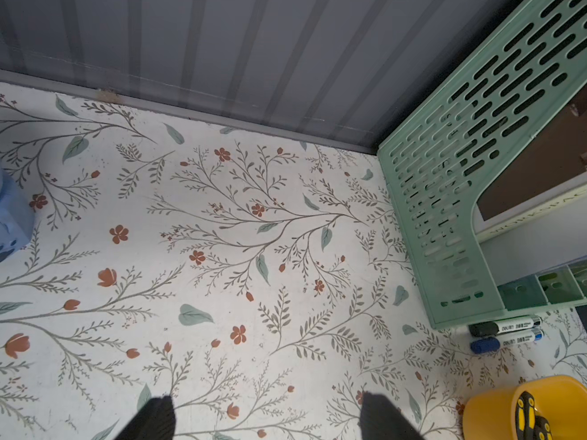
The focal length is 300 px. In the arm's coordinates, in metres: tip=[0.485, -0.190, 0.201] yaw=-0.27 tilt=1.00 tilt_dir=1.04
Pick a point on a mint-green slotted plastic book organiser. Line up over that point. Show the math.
Mint-green slotted plastic book organiser: at (461, 137)
Going straight down, the gripper lands at: (183, 408)
Gap right in the image: about 0.262 m
Gap up in the image: about 0.252 m
Image right, in the arm's axes = (cos(yaw), sin(yaw)) = (cos(-0.27), sin(-0.27)) = (0.964, -0.267)
Image up, in the arm's axes = (-sin(yaw), cos(yaw)) = (0.267, 0.964)
Move = gap right * image right + gap up * image up = 0.262 * (0.964, -0.267) + 0.252 * (0.267, 0.964) = (0.320, 0.173) m
Target = tip + move = (0.485, -0.190) + (0.320, 0.173) = (0.805, -0.017) m
Length of the move = sqrt(0.320^2 + 0.173^2) = 0.364 m
Already lined up (within 0.02 m)? 0.364 >= 0.02, so no
